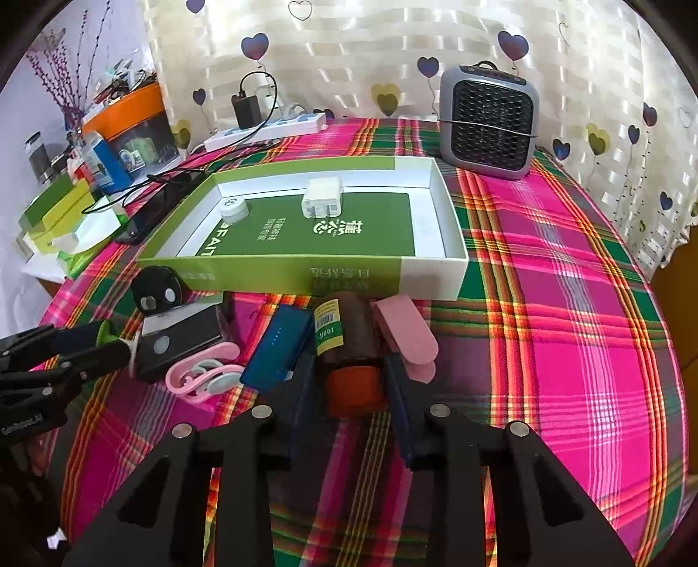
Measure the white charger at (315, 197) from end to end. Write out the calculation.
Real size ≈ 3.2 cm
Opposite edges: (302, 197), (341, 197)
Size in pixels = 341 - 302 = 39 px
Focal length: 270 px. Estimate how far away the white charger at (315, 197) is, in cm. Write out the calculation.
Distance = focal length × real size / size in pixels = 270 × 3.2 / 39 = 22.2 cm
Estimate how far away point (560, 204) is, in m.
0.229
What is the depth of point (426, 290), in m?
0.150
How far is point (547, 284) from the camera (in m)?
0.157
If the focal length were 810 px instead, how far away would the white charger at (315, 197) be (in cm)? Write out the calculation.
Distance = focal length × real size / size in pixels = 810 × 3.2 / 39 = 66.5 cm
